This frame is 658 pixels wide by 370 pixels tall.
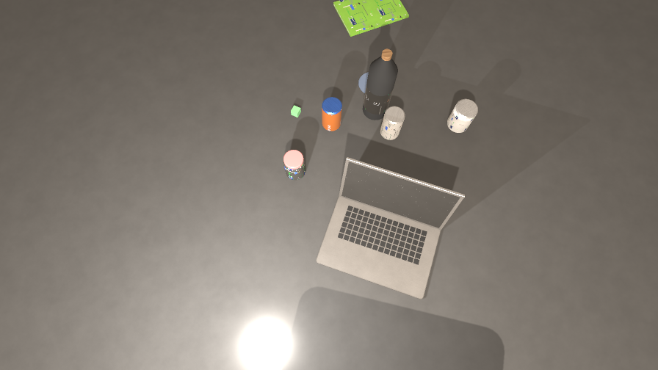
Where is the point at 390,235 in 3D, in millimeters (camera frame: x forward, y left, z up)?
(1306, -194, -159)

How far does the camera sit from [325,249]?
1.289 metres

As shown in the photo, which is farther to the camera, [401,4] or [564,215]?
[401,4]

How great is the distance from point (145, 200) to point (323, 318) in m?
0.687

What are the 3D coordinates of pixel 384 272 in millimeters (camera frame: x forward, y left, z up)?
(1266, -170, -269)

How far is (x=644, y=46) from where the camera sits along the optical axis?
1588 mm

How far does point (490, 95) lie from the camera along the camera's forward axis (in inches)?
59.24

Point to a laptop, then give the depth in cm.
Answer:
(386,227), 131.4 cm

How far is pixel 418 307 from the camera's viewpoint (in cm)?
124.4

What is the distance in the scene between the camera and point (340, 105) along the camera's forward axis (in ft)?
4.405

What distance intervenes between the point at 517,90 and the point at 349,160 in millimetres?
766

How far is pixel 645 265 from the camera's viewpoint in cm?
129.5

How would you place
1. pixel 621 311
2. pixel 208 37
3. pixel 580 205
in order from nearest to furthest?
pixel 621 311 < pixel 580 205 < pixel 208 37

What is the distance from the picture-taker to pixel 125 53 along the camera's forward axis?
5.087 feet

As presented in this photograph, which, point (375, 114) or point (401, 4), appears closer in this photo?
point (375, 114)

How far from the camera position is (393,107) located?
1342mm

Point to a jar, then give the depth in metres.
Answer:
(294,164), 1.284 metres

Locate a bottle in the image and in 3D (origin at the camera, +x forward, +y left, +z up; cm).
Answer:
(380, 86), at (126.8, -15.7, 30.3)

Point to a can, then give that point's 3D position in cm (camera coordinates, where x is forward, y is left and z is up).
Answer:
[462,115], at (135.0, -43.5, 22.7)

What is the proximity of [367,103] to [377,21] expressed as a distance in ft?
1.374

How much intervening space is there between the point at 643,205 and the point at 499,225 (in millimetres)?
492
